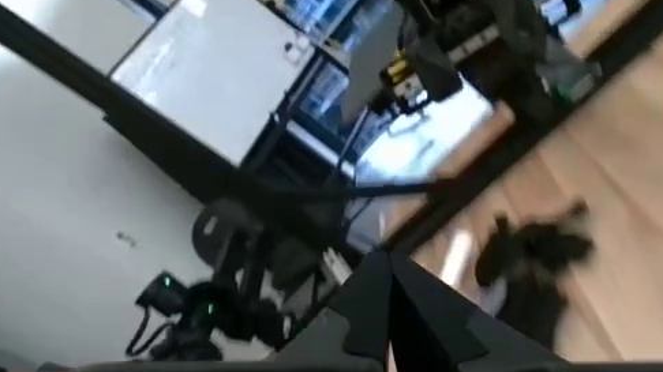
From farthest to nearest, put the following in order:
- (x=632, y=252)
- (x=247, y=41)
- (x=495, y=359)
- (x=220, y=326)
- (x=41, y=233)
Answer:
(x=247, y=41)
(x=41, y=233)
(x=220, y=326)
(x=632, y=252)
(x=495, y=359)

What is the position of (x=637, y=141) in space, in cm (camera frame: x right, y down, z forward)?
(32.5, -4.8, 45.3)

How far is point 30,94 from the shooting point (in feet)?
8.648

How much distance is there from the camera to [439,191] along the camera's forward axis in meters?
0.649

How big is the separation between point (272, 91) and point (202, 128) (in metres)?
0.546

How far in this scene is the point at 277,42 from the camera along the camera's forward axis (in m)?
3.094

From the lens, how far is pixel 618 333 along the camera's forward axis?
0.352 meters

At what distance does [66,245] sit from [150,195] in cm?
54.9

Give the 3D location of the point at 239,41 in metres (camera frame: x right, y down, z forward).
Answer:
(-0.614, -0.969, 2.988)

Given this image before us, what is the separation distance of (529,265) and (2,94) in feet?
9.958

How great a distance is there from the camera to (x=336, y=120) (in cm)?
329.0

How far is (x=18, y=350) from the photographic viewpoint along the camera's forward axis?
8.336ft

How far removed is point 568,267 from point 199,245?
166.2 centimetres

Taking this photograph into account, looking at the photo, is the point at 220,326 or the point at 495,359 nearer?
the point at 495,359

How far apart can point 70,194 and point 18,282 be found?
0.565 metres

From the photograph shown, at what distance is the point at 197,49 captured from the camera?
2867 mm

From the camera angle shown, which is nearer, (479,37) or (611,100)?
(479,37)

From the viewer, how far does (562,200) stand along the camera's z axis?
0.495m

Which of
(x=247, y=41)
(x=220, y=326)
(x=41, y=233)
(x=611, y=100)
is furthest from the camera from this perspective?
(x=247, y=41)

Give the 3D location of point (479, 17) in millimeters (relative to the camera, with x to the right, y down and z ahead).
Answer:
(134, -153, 394)

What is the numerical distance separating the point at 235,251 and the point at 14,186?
2269 millimetres

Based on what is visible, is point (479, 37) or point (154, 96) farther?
point (154, 96)

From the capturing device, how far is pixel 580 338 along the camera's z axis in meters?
0.378
